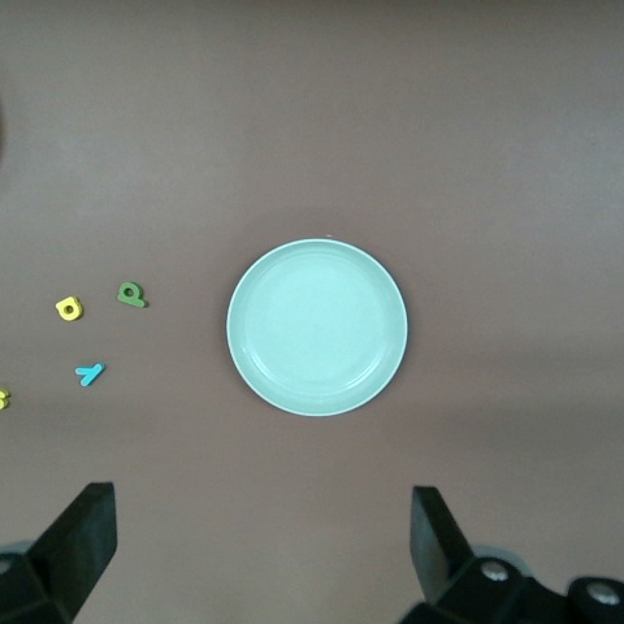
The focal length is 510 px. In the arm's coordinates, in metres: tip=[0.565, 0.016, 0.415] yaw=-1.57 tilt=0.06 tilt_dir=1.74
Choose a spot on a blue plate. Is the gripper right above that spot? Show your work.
Blue plate: pixel (316, 328)
Going straight down, the gripper lands at: (308, 320)
Gap right in the picture ≈ 0.009 m
Gap up in the picture ≈ -0.009 m
Picture right, in the arm's axes = (cos(yaw), sin(yaw)) = (cos(-1.57), sin(-1.57)) = (0.001, -1.000)
Picture up, in the arm's axes = (-sin(yaw), cos(yaw)) = (1.000, 0.001)
Move = gap right * picture right + gap up * picture up = 0.009 * (0.001, -1.000) + (-0.009) * (1.000, 0.001) = (-0.009, -0.009) m
Target = tip + move = (0.565, 0.016) + (-0.009, -0.009) = (0.556, 0.007) m
Length of the move = sqrt((-0.009)^2 + (-0.009)^2) = 0.013 m
Lined up (within 0.02 m)? 0.013 < 0.02, so yes
